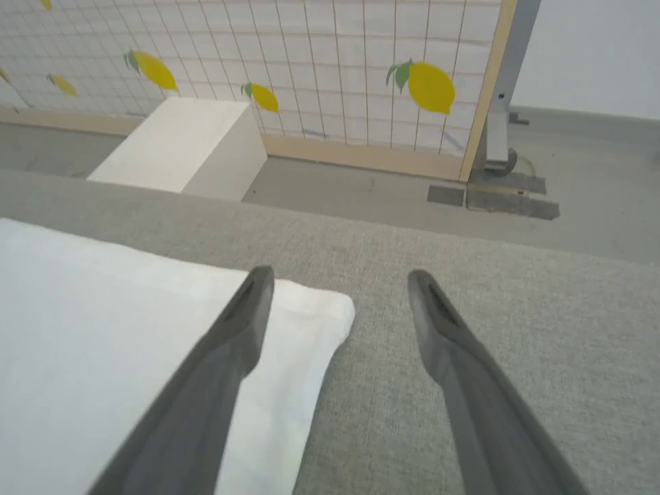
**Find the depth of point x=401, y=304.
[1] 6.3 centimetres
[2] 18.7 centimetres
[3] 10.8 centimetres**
[2] 18.7 centimetres

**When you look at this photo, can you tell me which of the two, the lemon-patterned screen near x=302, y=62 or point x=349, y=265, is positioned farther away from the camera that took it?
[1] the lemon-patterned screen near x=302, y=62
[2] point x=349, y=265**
[1] the lemon-patterned screen near x=302, y=62

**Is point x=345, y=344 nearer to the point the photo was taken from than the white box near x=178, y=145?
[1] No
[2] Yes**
[2] Yes

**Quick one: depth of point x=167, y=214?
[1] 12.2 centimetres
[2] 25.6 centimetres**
[2] 25.6 centimetres

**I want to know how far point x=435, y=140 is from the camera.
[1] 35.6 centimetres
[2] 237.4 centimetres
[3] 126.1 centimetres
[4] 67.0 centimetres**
[4] 67.0 centimetres

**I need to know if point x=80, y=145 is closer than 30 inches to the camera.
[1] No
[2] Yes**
[1] No

